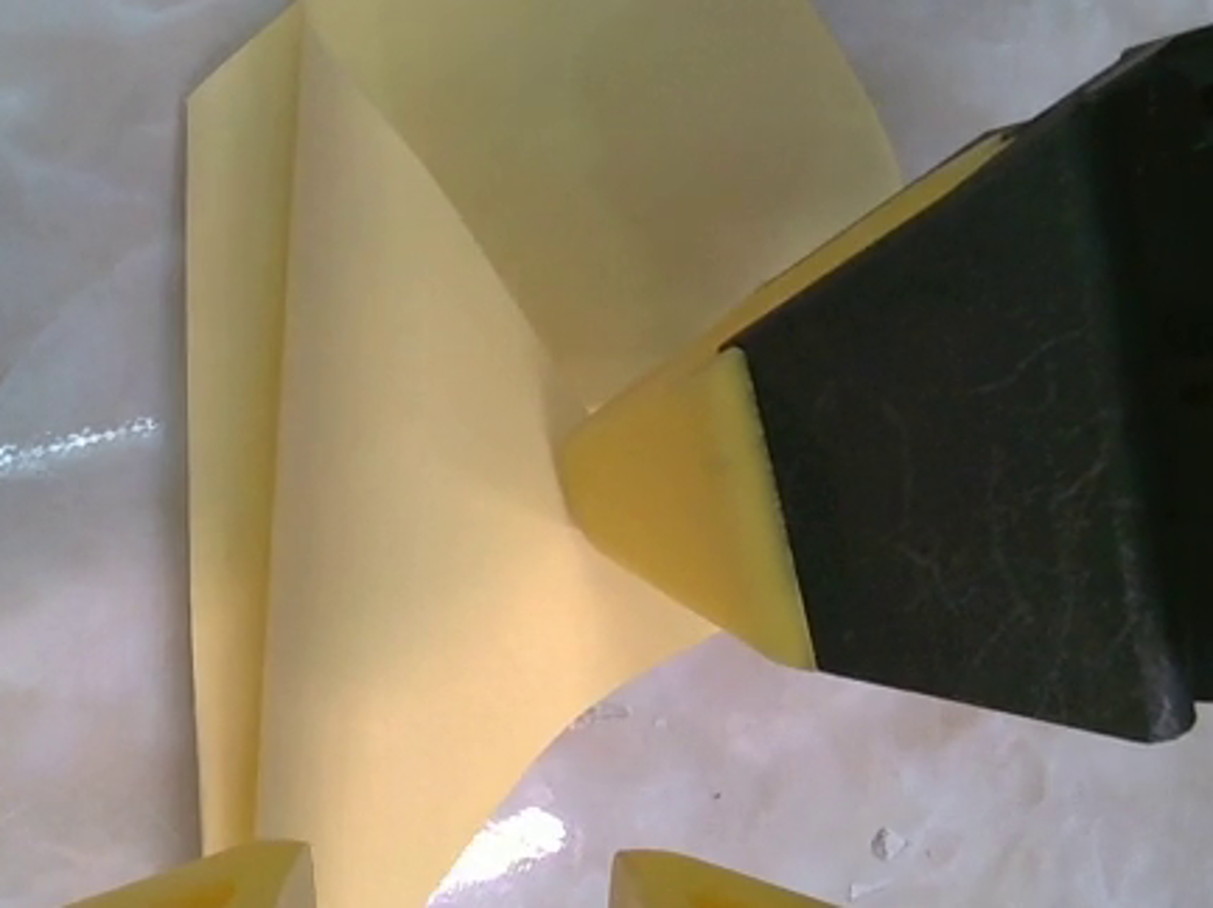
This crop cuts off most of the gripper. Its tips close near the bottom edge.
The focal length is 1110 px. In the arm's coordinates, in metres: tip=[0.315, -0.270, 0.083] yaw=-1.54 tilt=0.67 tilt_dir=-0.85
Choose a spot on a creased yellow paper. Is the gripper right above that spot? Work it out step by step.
Creased yellow paper: at (421, 379)
Spot straight below the gripper: (207, 725)
Offset right in the image ≈ 0.028 m
Offset up in the image ≈ 0.047 m
Image right, in the arm's axes = (cos(yaw), sin(yaw)) = (cos(-1.54), sin(-1.54)) = (0.031, -1.000)
Image up, in the arm's axes = (-sin(yaw), cos(yaw)) = (1.000, 0.031)
Move = offset right × image right + offset up × image up = 0.028 × (0.031, -1.000) + 0.047 × (1.000, 0.031) = (0.048, -0.027) m
Target = tip + move = (0.315, -0.270) + (0.048, -0.027) = (0.363, -0.297) m
Length of the move = √(0.048² + (-0.027)²) = 0.055 m
Lined up (within 0.02 m)? 0.055 ≥ 0.02, so no
